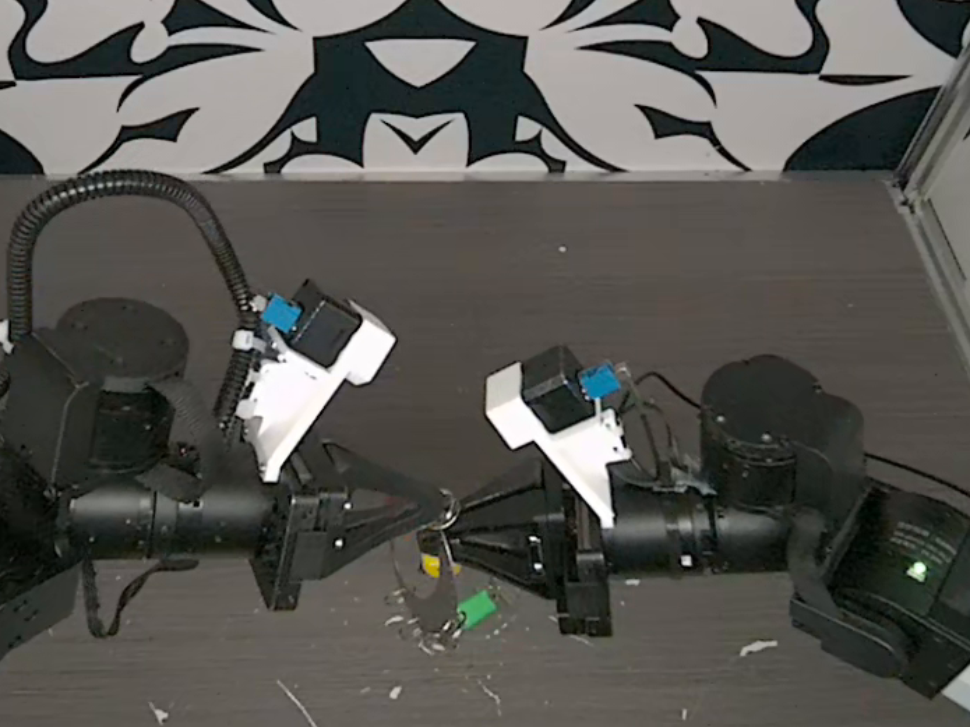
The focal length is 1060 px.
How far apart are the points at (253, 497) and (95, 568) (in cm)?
8.8
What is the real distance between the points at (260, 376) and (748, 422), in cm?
22.6
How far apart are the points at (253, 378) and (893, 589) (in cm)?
30.9
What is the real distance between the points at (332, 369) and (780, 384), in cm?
20.9
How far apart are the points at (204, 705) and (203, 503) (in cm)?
44.4
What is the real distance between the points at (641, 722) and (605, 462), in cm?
41.4
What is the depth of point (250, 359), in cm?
48.5
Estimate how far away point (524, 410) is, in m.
0.515
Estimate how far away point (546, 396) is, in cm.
50.5
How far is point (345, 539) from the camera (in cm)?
54.4
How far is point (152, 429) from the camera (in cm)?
45.1
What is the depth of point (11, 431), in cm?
44.8
